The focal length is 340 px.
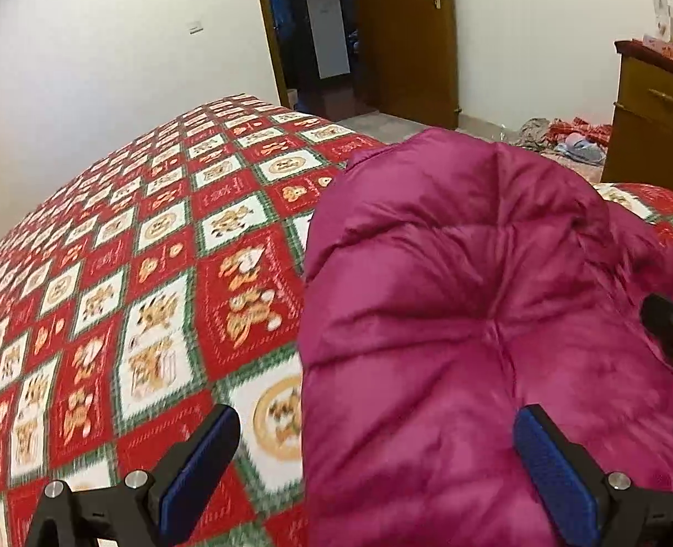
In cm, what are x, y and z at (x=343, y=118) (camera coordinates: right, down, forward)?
(3.1, -125.8, 254.9)

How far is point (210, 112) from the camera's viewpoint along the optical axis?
0.85 m

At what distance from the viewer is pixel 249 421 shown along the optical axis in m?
0.17

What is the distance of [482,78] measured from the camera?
1.59 m

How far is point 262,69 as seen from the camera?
1.80m

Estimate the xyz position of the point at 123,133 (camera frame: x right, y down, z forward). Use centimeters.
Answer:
(-122.1, -81.9, 153.0)

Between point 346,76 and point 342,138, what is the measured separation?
11.486 feet

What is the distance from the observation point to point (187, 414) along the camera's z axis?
0.17 m

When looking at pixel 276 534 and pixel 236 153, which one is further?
pixel 236 153

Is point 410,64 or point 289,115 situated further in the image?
point 410,64

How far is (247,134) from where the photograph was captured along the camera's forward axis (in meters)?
0.56

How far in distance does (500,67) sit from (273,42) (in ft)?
4.33

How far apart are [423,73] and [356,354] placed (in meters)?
2.27

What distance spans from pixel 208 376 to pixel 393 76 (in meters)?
2.51

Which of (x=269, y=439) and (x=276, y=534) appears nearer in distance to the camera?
(x=276, y=534)

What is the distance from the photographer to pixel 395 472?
0.10 m

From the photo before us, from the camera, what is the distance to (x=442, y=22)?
1501 mm

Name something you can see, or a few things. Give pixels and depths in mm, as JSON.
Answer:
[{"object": "open door", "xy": [404, 24], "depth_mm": 1744}]
